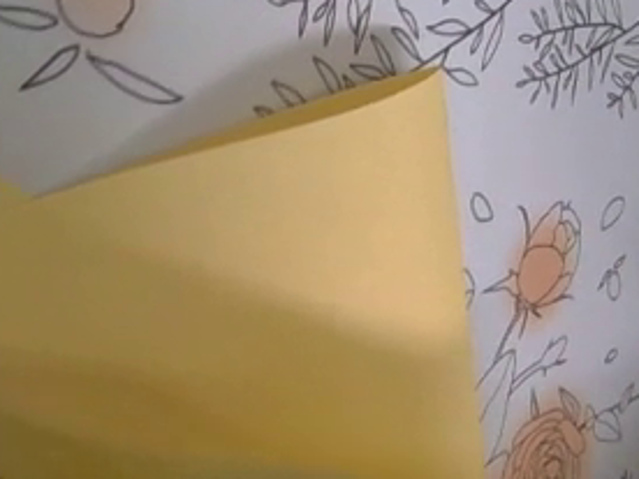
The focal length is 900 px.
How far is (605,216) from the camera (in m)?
0.16

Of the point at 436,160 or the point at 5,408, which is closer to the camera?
the point at 5,408

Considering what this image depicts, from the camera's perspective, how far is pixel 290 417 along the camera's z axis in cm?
11.0

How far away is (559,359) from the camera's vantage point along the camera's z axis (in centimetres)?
15.8

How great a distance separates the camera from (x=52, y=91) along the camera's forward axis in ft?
0.28

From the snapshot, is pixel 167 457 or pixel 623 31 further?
pixel 623 31

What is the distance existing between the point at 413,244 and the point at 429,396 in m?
0.02

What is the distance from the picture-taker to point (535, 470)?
157 mm

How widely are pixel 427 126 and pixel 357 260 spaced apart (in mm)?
21

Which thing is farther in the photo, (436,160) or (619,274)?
(619,274)

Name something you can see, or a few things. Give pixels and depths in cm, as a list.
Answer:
- paper (218, 313): 10.0 cm

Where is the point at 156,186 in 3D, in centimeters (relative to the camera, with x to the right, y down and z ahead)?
(-1.7, -0.6, 9.4)

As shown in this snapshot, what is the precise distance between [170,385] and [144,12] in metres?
0.04

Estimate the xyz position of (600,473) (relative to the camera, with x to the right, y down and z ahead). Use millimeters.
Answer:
(54, 45, 175)

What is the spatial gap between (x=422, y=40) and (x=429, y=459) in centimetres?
5.9

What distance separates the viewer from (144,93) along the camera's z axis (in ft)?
0.30

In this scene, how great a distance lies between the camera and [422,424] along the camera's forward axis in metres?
0.13

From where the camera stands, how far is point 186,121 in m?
0.10
